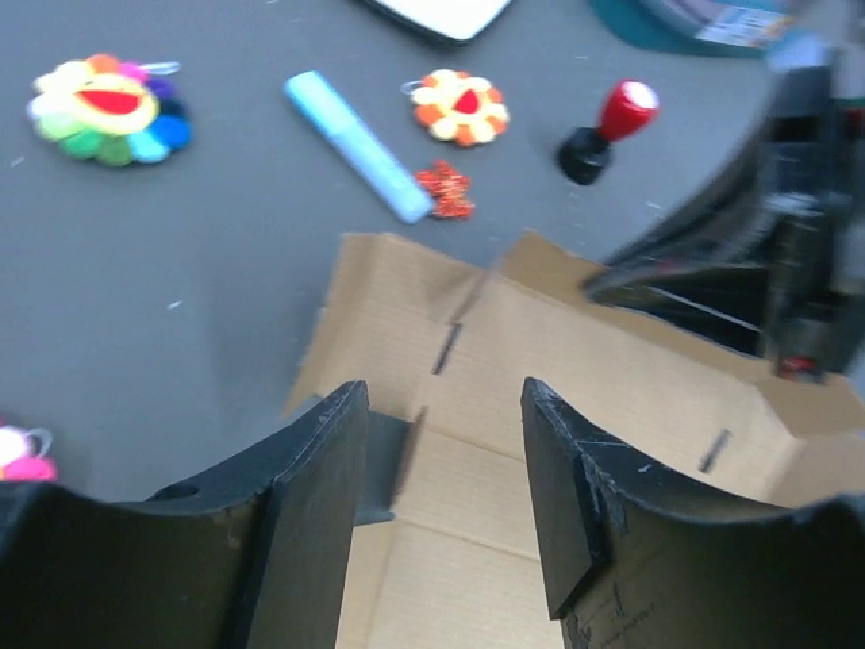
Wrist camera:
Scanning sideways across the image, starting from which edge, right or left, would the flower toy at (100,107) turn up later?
right
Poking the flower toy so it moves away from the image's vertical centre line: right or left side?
right
